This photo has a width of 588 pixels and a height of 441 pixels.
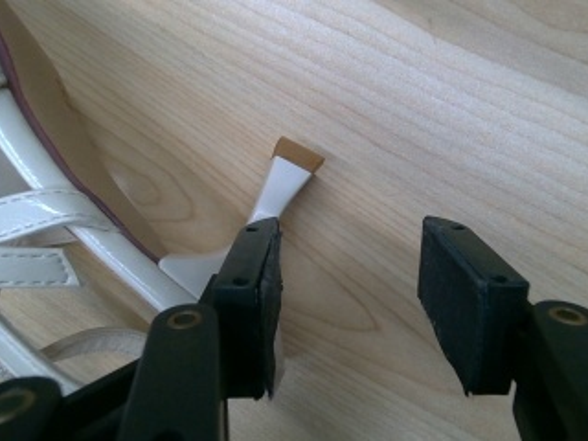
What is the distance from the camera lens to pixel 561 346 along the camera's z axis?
0.190 feet

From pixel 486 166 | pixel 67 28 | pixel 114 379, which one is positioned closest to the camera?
pixel 114 379

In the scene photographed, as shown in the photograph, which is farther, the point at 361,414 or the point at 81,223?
the point at 361,414

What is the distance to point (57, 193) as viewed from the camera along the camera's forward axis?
0.092m

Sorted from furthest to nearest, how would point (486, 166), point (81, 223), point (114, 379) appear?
1. point (486, 166)
2. point (81, 223)
3. point (114, 379)

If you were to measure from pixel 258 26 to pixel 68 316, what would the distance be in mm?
128

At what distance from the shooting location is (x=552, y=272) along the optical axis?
13.1 cm

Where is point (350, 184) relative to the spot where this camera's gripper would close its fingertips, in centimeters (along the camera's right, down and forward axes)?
(0.5, -1.9, 2.9)

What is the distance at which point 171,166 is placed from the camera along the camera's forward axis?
0.149 m

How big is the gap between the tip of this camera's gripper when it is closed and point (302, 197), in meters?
0.037

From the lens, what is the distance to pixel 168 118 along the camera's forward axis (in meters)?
0.150

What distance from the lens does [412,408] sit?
0.443 feet

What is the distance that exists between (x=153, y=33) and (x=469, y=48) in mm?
116

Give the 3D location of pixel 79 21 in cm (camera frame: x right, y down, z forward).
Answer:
(-8.2, -7.6, 15.7)

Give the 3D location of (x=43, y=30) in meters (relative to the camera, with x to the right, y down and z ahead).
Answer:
(-0.096, -0.073, 0.158)

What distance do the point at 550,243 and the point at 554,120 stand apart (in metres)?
0.043

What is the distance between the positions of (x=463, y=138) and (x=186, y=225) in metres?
0.104

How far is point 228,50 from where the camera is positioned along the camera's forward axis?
5.86 inches

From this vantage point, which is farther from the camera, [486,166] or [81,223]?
[486,166]

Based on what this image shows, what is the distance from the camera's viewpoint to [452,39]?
138 mm

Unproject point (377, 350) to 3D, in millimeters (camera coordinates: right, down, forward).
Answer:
(29, 45, 137)

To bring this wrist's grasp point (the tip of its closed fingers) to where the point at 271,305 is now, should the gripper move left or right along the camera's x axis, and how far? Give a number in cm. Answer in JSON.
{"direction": "left", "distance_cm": 2.0}

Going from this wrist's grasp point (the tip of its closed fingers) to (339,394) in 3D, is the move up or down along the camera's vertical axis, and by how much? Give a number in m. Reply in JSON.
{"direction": "down", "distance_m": 0.054}

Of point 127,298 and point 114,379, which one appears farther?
point 127,298

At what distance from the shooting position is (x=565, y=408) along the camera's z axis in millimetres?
52

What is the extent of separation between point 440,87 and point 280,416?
0.424 feet

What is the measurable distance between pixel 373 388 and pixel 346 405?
1.1 cm
